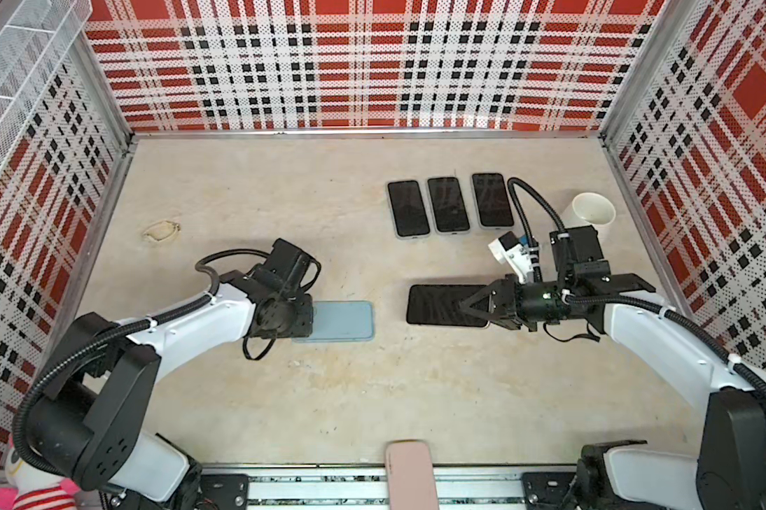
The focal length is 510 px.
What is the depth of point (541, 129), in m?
1.260
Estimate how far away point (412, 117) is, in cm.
128.1
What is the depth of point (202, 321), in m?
0.556
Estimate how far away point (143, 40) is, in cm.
107.6
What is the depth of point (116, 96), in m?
1.176
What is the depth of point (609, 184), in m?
1.143
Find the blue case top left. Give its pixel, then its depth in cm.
(410, 220), 107.1 cm
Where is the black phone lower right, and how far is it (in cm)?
(447, 198), 117.6 cm
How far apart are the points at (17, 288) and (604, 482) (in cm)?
94.3
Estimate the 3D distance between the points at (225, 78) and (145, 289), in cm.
49.1
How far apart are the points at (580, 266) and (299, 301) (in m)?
0.422
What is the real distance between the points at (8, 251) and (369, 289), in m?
0.627
